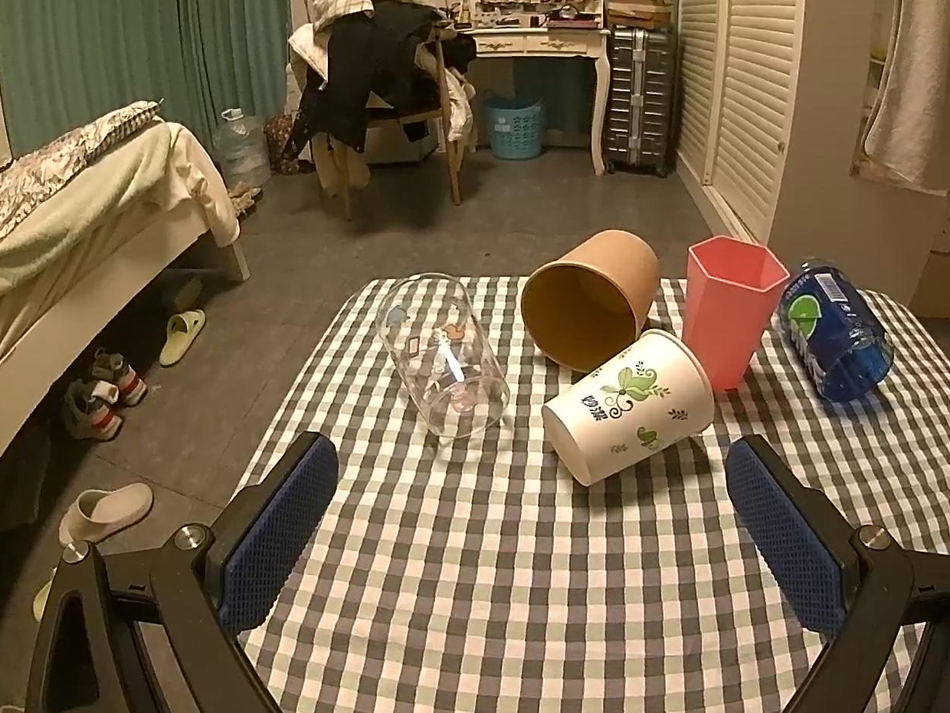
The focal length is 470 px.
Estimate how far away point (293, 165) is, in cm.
229.5
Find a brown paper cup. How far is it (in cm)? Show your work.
Location: (584, 306)
Edges: (533, 340), (657, 258)
Apparent size = sqrt((657 - 533)^2 + (340 - 258)^2) = 149 px
Actual size: about 11.0 cm
Distance = focal length * actual size / apparent size = 470 * 11.0 / 149 = 34.7 cm
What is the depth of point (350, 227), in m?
1.71
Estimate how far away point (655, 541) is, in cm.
22.1
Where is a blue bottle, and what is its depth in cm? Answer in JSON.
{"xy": [831, 326], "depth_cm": 28.4}
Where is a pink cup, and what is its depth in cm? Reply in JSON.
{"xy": [716, 326], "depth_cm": 28.2}
